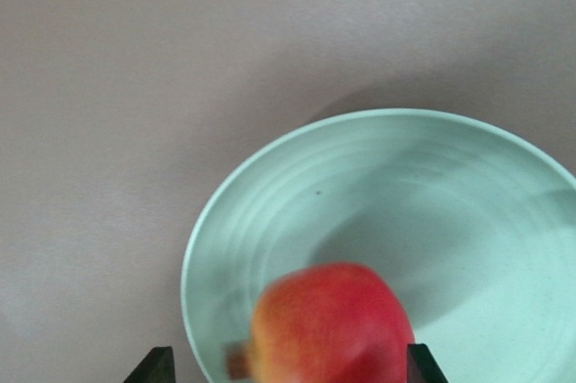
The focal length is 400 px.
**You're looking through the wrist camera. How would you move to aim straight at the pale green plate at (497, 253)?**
10.9 centimetres right, 3.0 centimetres up

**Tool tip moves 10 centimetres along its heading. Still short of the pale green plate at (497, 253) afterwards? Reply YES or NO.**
NO

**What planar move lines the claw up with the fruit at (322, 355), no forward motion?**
1.3 centimetres right, 0.2 centimetres down

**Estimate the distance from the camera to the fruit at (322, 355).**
16.6 centimetres

